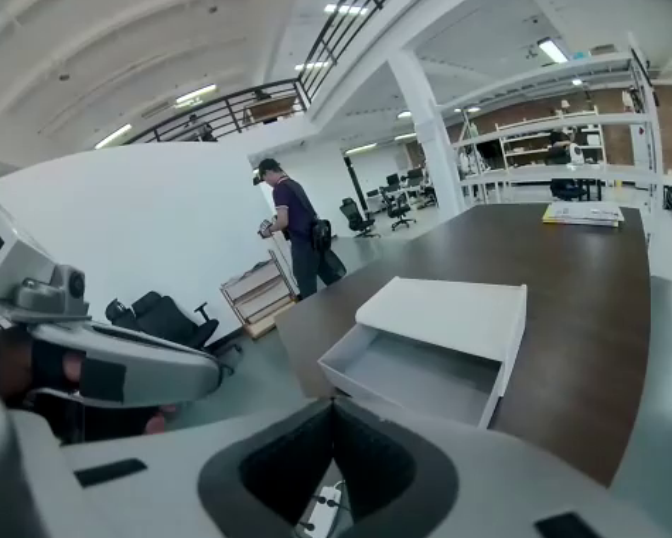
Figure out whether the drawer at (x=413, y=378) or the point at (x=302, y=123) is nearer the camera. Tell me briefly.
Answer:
Closer: the drawer at (x=413, y=378)
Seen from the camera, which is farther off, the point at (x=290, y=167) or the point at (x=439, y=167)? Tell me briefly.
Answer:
I think the point at (x=290, y=167).
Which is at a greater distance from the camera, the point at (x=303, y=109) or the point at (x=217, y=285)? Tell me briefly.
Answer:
The point at (x=303, y=109), I'd say.
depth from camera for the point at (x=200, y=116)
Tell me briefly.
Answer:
Maybe 3.30 m.
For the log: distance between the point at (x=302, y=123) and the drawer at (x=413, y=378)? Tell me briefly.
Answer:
5.08 m or so.
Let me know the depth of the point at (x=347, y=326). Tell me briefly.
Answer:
About 0.51 m from the camera.
